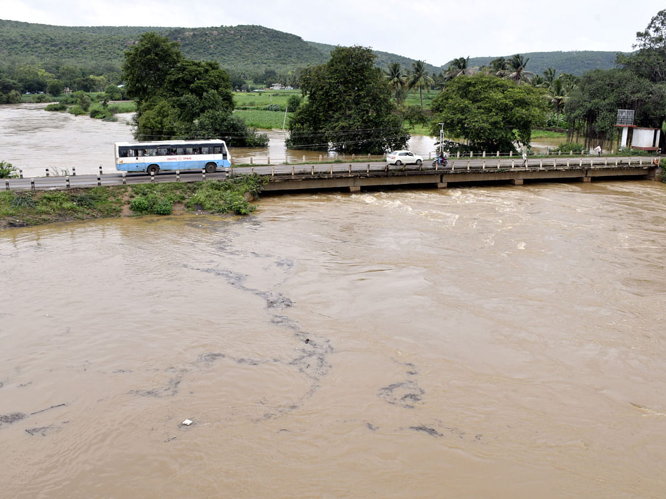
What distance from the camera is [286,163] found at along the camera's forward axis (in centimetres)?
4058

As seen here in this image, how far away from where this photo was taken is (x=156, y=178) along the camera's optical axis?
112ft

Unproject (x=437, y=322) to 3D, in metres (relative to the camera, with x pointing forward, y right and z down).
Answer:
(17.22, 3.25, 2.27)

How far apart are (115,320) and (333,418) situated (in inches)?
328

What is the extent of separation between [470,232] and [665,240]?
31.2 feet

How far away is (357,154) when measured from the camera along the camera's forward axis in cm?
5127

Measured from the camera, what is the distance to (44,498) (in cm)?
994

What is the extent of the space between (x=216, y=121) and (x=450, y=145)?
22.1 meters

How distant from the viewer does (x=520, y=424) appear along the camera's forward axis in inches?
477

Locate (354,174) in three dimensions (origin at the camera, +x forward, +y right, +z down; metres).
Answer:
(37.56, 1.43, -5.03)

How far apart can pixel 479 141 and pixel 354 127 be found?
36.2 ft

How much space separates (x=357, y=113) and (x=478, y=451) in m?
41.8

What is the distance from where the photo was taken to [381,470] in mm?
10691

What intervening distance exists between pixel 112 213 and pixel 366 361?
2092 centimetres

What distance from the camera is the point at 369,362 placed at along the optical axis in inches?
580

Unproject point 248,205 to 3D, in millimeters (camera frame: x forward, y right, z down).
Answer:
(32400, -4899, -2561)

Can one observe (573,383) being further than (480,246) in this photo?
No

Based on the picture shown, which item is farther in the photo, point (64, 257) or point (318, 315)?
point (64, 257)

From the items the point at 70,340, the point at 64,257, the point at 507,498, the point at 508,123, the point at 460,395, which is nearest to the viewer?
the point at 507,498

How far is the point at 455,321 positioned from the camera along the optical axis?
17325 millimetres

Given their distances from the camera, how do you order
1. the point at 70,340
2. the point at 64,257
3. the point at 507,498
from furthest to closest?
the point at 64,257 → the point at 70,340 → the point at 507,498

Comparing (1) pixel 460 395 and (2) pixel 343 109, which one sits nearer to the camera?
(1) pixel 460 395

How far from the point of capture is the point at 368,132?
164 feet
